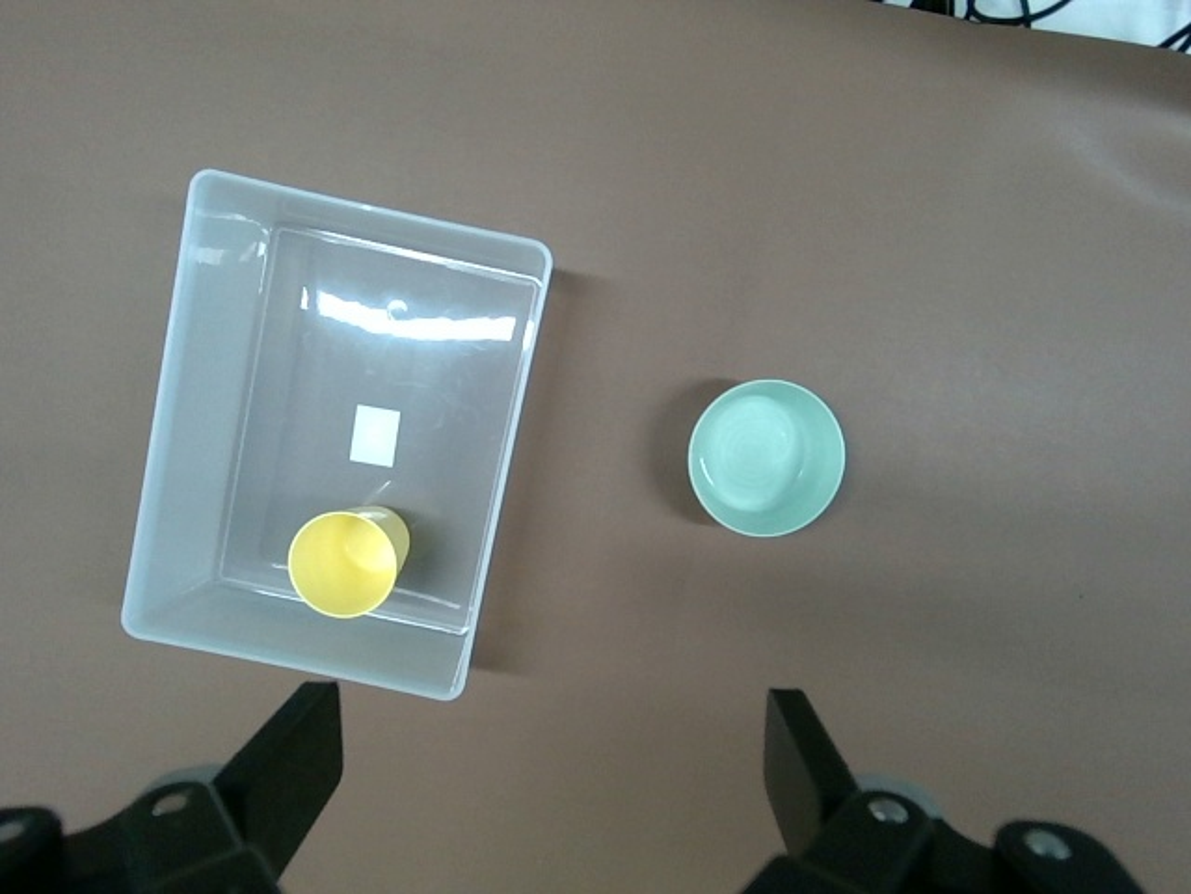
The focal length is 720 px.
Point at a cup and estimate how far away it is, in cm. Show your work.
Position in the image: (348, 554)
Opposite edges: (348, 509), (348, 617)
Size in pixels = 617 − 509 = 108 px
Real size ≈ 8.0 cm
Distance = focal length × real size ÷ size in pixels = 720 × 8.0 ÷ 108 = 53.3 cm
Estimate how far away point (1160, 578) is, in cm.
60.6
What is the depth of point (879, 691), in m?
0.61
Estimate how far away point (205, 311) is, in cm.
50.3
